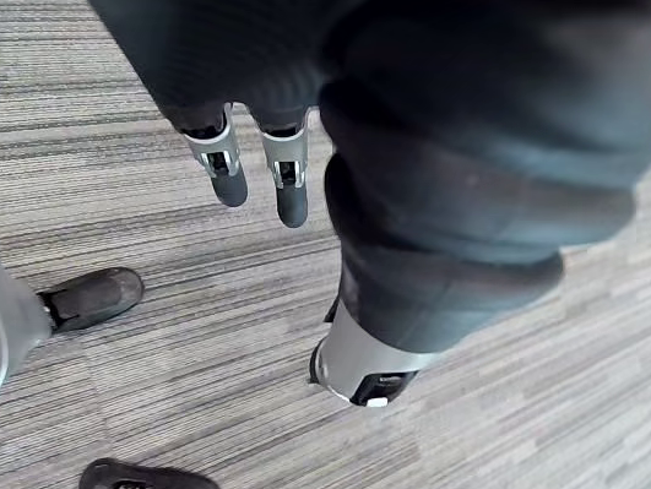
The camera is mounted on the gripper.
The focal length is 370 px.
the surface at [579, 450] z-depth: 0.787 m.
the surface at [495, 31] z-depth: 0.046 m.
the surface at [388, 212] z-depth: 0.069 m.
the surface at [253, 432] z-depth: 0.546 m.
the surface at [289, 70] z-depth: 0.076 m.
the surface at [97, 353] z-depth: 0.493 m.
